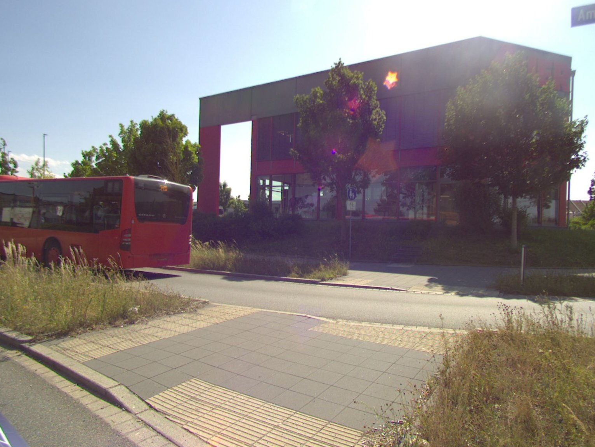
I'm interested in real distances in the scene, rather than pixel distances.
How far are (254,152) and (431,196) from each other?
14.7m

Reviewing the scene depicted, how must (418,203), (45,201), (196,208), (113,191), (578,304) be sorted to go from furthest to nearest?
(418,203), (45,201), (196,208), (113,191), (578,304)

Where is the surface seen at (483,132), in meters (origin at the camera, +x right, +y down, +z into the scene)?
(7.14, -3.39, 14.83)

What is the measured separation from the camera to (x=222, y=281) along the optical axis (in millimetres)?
11354

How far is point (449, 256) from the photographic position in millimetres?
16324

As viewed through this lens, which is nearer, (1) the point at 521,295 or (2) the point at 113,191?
(1) the point at 521,295

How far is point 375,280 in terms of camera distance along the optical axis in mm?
11504

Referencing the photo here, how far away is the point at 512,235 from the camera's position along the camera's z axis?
19711 millimetres

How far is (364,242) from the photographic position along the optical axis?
19654 mm

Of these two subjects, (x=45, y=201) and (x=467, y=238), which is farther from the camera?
(x=467, y=238)

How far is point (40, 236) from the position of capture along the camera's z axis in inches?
477

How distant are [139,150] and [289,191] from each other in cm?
1114

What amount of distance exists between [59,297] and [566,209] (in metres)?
28.0

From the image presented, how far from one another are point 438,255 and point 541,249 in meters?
4.44

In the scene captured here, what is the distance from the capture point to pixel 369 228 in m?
23.6

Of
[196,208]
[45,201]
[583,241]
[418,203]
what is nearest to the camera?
[196,208]

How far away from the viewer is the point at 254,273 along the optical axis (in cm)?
1233

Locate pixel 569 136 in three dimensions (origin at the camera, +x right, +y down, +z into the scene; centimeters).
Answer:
(1017, -317, 1445)

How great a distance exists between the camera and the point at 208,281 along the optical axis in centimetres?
1112

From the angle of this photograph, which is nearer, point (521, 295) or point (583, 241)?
point (521, 295)

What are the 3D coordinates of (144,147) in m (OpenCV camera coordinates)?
(-9.38, -4.51, 23.82)

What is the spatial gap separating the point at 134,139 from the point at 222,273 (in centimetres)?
1684

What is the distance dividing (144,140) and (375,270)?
18.3 metres
